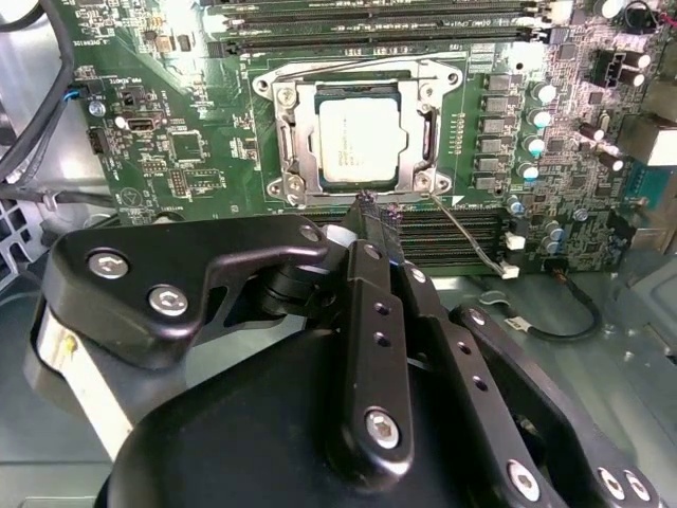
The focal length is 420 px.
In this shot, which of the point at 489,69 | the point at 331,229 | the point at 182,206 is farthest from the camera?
the point at 182,206

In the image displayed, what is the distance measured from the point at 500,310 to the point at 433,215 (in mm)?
68

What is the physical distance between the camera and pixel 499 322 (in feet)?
0.769

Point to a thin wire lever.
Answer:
[365,66]

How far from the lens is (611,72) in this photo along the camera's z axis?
0.194 meters

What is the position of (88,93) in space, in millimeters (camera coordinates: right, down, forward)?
(-125, -80, 210)

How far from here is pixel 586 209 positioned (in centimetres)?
24.0

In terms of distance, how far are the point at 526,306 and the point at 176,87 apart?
0.737ft

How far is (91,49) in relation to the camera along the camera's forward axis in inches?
7.91

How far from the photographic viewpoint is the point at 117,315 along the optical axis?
66mm

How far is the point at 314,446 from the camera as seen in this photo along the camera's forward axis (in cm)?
6.3

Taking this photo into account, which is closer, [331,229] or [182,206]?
[331,229]

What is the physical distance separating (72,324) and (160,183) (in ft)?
0.603

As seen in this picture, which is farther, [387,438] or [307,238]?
[307,238]

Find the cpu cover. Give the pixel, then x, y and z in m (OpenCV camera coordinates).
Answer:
(291, 143), at (-0.023, -0.056, 0.217)

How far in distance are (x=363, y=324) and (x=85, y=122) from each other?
8.91 inches

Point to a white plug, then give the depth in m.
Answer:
(510, 270), 0.242 m

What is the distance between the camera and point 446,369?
85mm

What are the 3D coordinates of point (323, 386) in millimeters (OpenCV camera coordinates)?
(-2, 24, 74)

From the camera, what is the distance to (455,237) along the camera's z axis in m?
0.249
